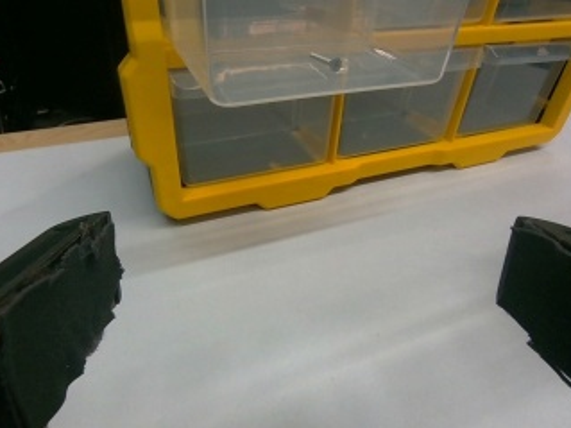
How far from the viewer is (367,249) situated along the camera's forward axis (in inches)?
10.45

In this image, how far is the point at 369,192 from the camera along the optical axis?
32.3 centimetres

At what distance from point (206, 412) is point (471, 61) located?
300mm

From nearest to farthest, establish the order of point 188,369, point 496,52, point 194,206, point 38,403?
point 38,403 < point 188,369 < point 194,206 < point 496,52

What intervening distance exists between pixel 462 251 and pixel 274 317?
142mm

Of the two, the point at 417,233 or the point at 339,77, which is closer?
the point at 339,77

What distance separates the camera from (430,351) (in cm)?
20.3

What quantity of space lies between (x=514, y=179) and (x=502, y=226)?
0.272 ft

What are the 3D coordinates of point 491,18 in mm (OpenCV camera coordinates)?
(153, -145, 293)

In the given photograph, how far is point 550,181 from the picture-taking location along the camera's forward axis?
35.4cm

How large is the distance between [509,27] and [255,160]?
0.220 meters

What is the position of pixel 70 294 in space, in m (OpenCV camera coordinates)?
(-0.040, 0.015, 0.071)

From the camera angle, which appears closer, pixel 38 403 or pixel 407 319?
pixel 38 403

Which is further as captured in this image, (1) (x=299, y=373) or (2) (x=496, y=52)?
(2) (x=496, y=52)

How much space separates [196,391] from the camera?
0.587 feet

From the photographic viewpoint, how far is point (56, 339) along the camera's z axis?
6.7 centimetres

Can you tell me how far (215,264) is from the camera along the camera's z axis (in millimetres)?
247

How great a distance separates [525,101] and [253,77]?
32.7cm

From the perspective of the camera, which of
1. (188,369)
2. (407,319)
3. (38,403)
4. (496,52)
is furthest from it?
(496,52)

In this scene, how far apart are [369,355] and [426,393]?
31 mm

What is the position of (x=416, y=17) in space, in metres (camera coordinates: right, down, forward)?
(0.057, -0.086, 0.172)

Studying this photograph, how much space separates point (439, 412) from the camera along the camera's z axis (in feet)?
0.582

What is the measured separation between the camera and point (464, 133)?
355 millimetres
